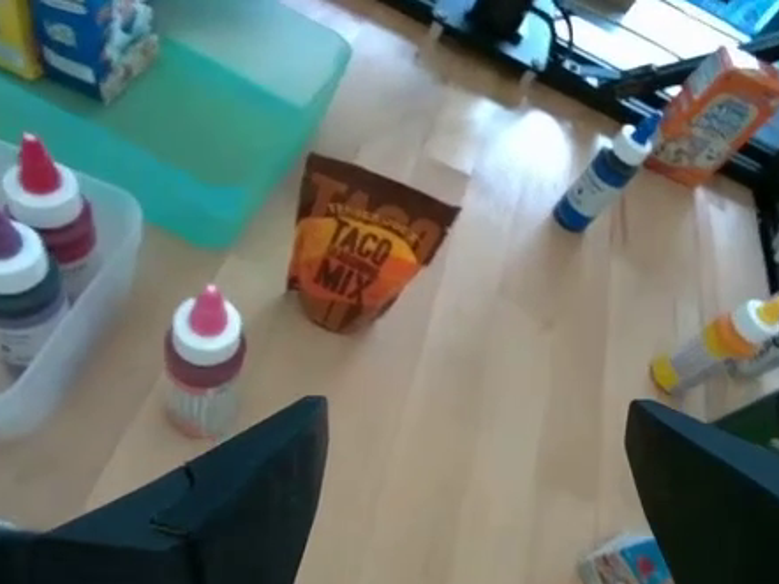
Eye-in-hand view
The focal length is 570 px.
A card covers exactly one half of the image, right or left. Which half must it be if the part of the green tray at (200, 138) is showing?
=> right
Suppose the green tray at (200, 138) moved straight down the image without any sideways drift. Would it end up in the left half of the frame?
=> yes
